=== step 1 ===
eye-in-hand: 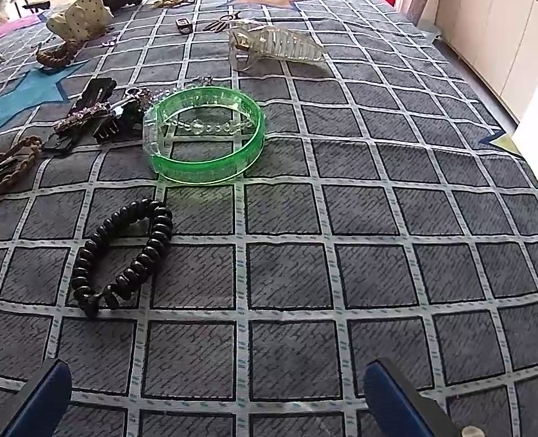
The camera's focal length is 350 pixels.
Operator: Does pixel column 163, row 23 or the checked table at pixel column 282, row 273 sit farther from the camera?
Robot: Comparing pixel column 163, row 23 with the checked table at pixel column 282, row 273, the object at greater depth is pixel column 163, row 23.
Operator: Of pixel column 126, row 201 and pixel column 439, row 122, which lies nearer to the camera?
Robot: In the depth comparison of pixel column 126, row 201 and pixel column 439, row 122, the closer one is pixel column 126, row 201.
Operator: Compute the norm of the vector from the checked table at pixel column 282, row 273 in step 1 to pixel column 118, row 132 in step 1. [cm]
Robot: The segment joining the checked table at pixel column 282, row 273 in step 1 and pixel column 118, row 132 in step 1 has a length of 15.0 centimeters.
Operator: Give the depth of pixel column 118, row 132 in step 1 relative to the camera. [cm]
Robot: As far as I can tell, pixel column 118, row 132 in step 1 is 21.7 centimeters from the camera.
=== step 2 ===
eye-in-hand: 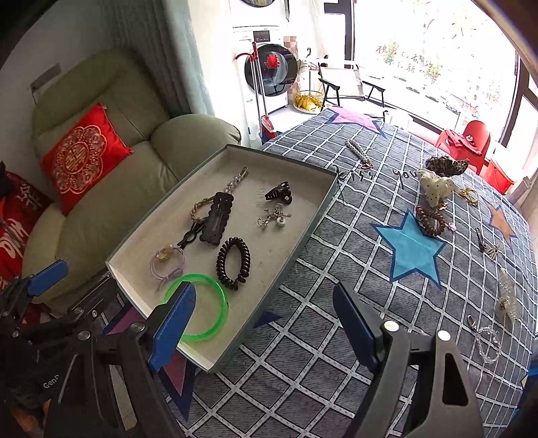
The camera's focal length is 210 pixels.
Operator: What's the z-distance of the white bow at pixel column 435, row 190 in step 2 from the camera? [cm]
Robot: Measured from the camera, the white bow at pixel column 435, row 190 in step 2 is 24.8 centimeters away.
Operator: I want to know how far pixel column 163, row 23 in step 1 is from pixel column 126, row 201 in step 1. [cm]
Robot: Pixel column 126, row 201 in step 1 lies at a distance from pixel column 163, row 23 in step 1 of about 29.0 centimeters.
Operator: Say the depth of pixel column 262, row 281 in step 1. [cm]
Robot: Seen from the camera, pixel column 262, row 281 in step 1 lies at a depth of 15.3 centimeters.
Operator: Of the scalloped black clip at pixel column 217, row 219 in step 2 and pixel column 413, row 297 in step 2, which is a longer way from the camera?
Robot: Comparing the scalloped black clip at pixel column 217, row 219 in step 2 with pixel column 413, row 297 in step 2, the object at greater depth is the scalloped black clip at pixel column 217, row 219 in step 2.
